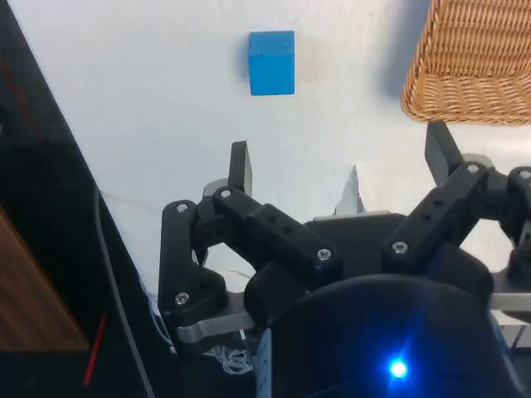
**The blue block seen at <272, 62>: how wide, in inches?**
Just about 2.0 inches.

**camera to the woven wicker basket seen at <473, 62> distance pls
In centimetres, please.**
About 56.8 centimetres.

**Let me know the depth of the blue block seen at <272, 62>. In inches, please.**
20.8 inches or so.

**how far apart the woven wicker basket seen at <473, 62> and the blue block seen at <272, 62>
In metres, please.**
Roughly 0.228 metres.

